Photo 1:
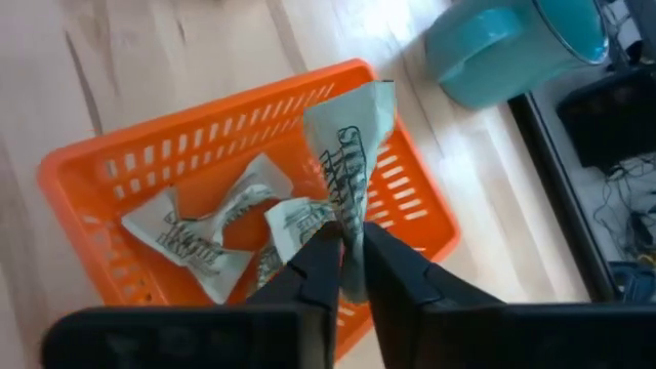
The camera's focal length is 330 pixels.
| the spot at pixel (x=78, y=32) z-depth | 16.9 centimeters |
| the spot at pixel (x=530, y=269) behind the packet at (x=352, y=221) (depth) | 19.6 centimeters |
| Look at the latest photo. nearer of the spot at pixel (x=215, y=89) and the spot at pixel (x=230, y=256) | The spot at pixel (x=230, y=256) |
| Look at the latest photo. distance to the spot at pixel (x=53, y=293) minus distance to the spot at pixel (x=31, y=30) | -2.1 centimeters |
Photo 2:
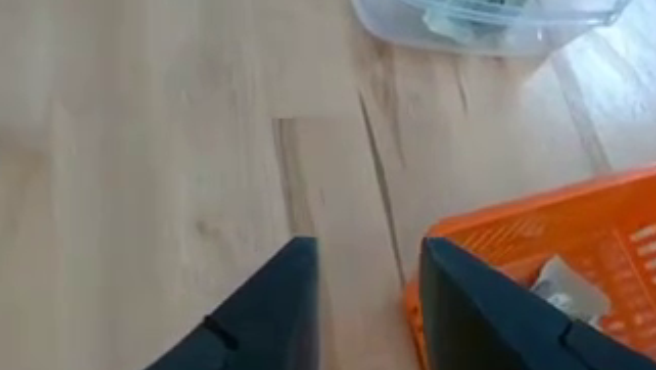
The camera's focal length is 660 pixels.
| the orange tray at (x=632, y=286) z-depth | 30.8 centimeters |
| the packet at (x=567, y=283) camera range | 28.5 centimeters |
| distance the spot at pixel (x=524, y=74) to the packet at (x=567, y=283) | 11.6 centimeters |
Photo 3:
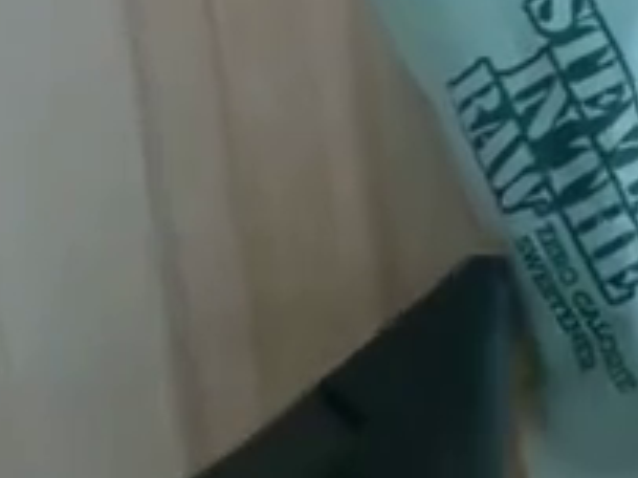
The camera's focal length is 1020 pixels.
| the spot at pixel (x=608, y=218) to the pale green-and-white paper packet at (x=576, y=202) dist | 0.3 centimeters |
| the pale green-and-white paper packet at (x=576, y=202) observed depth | 9.6 centimeters |
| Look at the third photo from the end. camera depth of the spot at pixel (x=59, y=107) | 15.6 centimeters |
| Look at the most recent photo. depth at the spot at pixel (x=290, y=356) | 11.4 centimeters |
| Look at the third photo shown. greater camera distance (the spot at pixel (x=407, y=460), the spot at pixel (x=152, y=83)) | The spot at pixel (x=152, y=83) |
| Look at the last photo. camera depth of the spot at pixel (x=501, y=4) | 9.7 centimeters |
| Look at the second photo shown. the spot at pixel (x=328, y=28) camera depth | 31.5 centimeters |
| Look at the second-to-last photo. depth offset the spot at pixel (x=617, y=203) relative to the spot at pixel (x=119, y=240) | 3.9 centimeters |
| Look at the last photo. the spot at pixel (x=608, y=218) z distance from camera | 9.6 centimeters |
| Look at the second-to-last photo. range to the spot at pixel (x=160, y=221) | 24.9 centimeters |
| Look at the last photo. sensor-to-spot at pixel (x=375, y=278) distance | 11.1 centimeters |
